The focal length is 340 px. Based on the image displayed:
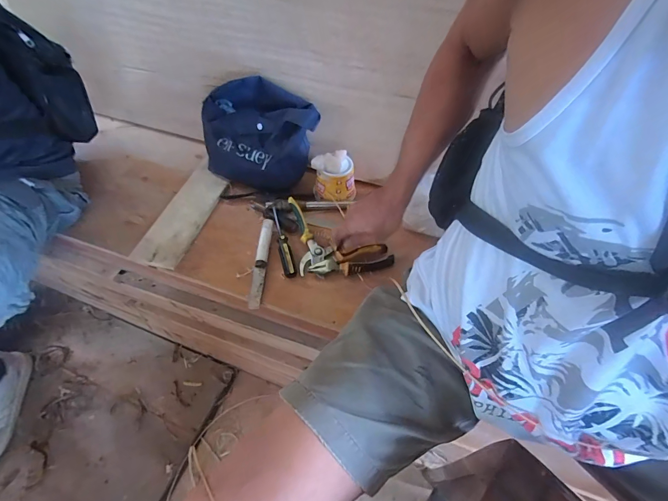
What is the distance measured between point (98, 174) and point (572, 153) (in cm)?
91.7

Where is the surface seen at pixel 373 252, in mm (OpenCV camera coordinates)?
(76, 4, 656)

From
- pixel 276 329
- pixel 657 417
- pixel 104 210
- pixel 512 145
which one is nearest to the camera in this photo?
pixel 512 145

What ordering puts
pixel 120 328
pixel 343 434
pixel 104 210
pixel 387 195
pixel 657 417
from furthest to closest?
pixel 120 328 → pixel 104 210 → pixel 387 195 → pixel 343 434 → pixel 657 417

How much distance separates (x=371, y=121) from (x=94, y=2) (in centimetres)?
66.5

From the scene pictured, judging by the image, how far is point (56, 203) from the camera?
643 mm

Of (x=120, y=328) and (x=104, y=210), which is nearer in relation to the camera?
(x=104, y=210)

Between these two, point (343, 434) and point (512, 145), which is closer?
point (512, 145)

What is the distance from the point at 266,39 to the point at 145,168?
40.8 cm

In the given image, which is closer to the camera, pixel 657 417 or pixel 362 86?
pixel 657 417

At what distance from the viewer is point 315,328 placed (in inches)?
23.65

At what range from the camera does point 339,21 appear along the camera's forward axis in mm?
626

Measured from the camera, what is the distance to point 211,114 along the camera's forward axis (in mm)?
713

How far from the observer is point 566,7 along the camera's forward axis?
171 millimetres

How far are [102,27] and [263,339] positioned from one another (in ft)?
2.619

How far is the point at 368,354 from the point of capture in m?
0.401

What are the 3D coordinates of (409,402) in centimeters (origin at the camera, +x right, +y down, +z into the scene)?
(8.5, 17.0, 38.7)

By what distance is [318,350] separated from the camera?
24.32 inches

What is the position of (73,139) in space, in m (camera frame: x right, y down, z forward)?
(-0.533, -0.227, 0.707)

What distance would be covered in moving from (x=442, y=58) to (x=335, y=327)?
414 millimetres

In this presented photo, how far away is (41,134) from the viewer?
0.617 m

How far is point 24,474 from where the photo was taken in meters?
0.681

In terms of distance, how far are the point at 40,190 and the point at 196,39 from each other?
0.430m
